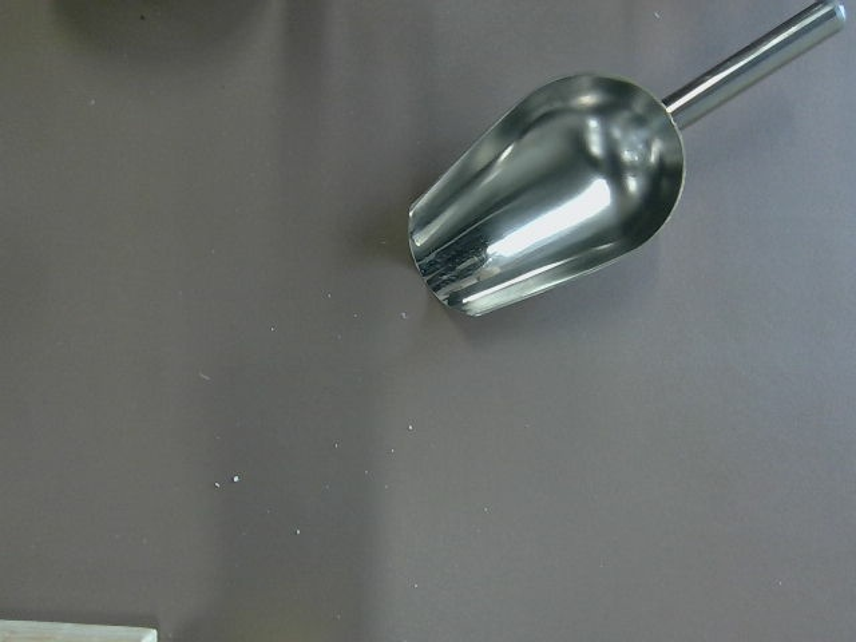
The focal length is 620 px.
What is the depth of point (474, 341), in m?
0.35
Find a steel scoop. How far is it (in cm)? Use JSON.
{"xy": [549, 194], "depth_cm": 32.0}
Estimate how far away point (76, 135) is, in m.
0.36
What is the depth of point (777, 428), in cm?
33.7
